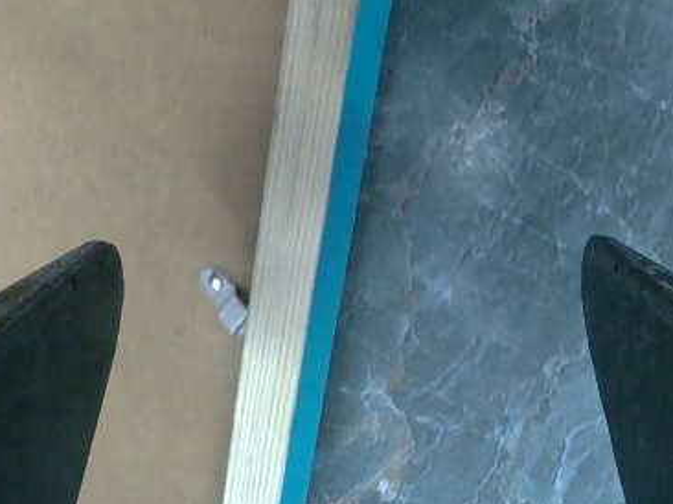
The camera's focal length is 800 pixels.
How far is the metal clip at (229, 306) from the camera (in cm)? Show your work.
Real size ≈ 1.8 cm
Edge pixels: (211, 270), (243, 332)
Size in pixels = √((243 - 211)² + (332 - 270)²) = 70 px
Distance = focal length × real size / size in pixels = 800 × 1.8 / 70 = 20.6 cm
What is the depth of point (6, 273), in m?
0.235
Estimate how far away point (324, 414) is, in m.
0.211
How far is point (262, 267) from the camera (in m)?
0.202
